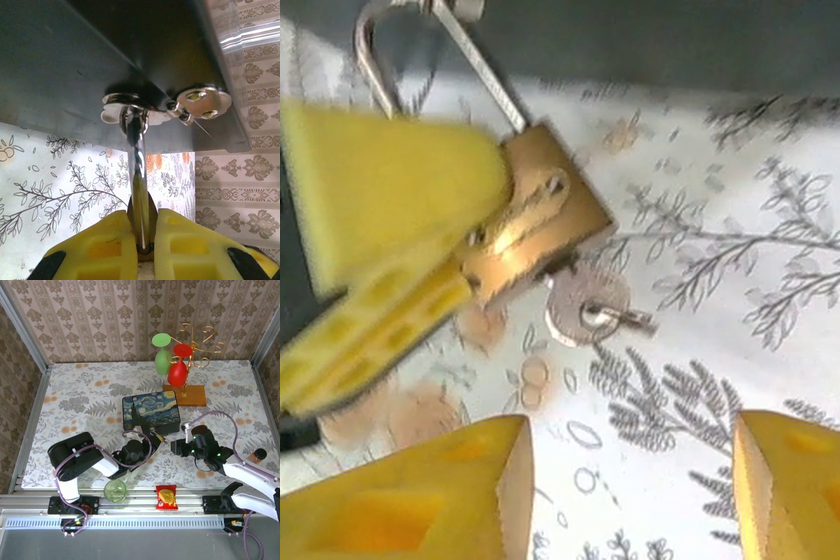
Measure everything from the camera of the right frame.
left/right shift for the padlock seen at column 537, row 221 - left 1.7cm
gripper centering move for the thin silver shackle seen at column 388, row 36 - left 7.8cm, then up 2.3cm
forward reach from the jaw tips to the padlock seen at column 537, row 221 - 4.2cm
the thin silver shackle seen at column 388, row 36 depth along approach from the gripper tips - 15.4cm
